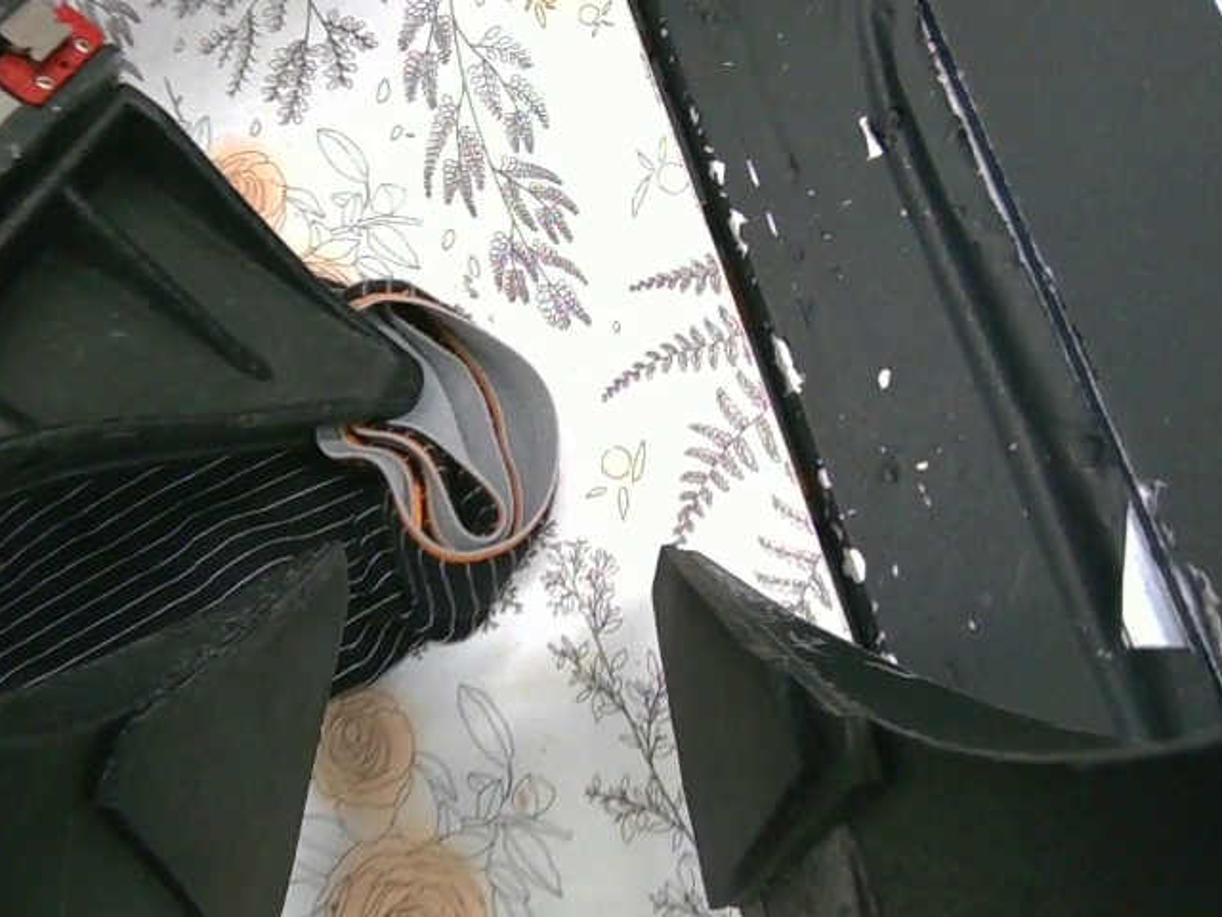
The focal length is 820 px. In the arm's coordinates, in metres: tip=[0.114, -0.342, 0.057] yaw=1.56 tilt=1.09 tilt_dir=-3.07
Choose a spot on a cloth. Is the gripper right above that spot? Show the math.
Cloth: pixel (436, 132)
Spot straight below the gripper: (525, 587)
Offset right in the picture ≈ -0.022 m
Offset up in the picture ≈ 0.119 m
Picture right, in the arm's axes = (cos(yaw), sin(yaw)) = (cos(1.56), sin(1.56)) = (0.011, 1.000)
Picture up, in the arm's axes = (-sin(yaw), cos(yaw)) = (-1.000, 0.011)
Move = offset right · picture right + offset up · picture up = -0.022 · (0.011, 1.000) + 0.119 · (-1.000, 0.011) = (-0.119, -0.021) m
Target = tip + move = (0.114, -0.342) + (-0.119, -0.021) = (-0.005, -0.363) m
Length of the move = √((-0.119)² + (-0.021)²) = 0.121 m
Lined up (within 0.02 m)? 0.121 ≥ 0.02, so no
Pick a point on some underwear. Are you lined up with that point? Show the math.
Underwear: pixel (98, 554)
Spot straight below the gripper: (525, 587)
Offset right in the picture ≈ -0.100 m
Offset up in the picture ≈ 0.008 m
Picture right, in the arm's axes = (cos(yaw), sin(yaw)) = (cos(1.56), sin(1.56)) = (0.011, 1.000)
Picture up, in the arm's axes = (-sin(yaw), cos(yaw)) = (-1.000, 0.011)
Move = offset right · picture right + offset up · picture up = -0.100 · (0.011, 1.000) + 0.008 · (-1.000, 0.011) = (-0.009, -0.100) m
Target = tip + move = (0.114, -0.342) + (-0.009, -0.100) = (0.105, -0.442) m
Length of the move = √((-0.009)² + (-0.100)²) = 0.100 m
Lined up (within 0.02 m)? 0.100 ≥ 0.02, so no
